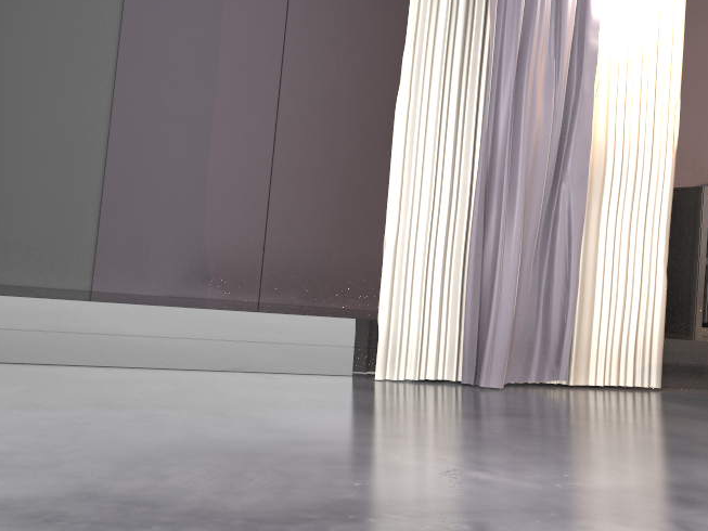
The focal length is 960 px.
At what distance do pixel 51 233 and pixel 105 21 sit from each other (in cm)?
126

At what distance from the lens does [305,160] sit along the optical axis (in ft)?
19.7

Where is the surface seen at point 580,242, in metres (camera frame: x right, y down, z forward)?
(1.25, -0.13, 5.27)

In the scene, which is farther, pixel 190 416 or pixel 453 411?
pixel 453 411

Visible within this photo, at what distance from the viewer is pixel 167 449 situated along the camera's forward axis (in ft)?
9.16

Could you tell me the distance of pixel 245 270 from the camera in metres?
5.87

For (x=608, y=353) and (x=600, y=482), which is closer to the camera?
(x=600, y=482)

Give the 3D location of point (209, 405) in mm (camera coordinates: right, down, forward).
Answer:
(-539, 523, 3656)

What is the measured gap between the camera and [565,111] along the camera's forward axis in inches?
210

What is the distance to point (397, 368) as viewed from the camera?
4.99 m

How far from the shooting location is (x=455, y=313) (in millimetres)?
5129

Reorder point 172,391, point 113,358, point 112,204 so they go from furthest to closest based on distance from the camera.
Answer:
point 112,204 → point 113,358 → point 172,391

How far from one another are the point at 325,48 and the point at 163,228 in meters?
1.54

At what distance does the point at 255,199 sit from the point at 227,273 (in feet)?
1.58

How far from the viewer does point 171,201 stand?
5672 mm

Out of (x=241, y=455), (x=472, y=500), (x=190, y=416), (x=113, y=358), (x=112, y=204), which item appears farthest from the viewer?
(x=112, y=204)

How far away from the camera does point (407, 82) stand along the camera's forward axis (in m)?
5.00

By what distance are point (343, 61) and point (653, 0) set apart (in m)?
1.94

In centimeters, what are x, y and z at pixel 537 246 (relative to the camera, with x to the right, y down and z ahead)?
(101, -10, 526)

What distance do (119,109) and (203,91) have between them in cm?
51

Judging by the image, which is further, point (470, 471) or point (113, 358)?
point (113, 358)

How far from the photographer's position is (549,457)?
3177 mm

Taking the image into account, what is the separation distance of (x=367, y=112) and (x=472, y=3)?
125 cm
